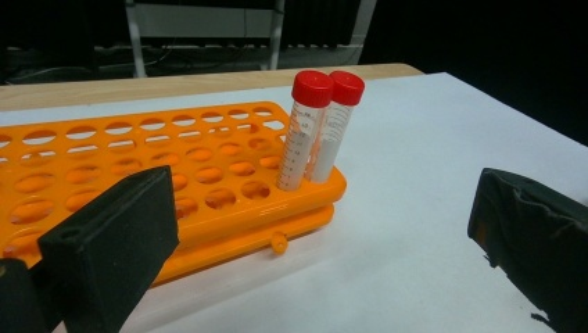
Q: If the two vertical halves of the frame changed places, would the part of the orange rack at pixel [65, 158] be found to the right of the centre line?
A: yes
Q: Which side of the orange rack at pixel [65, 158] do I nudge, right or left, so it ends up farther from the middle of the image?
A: right
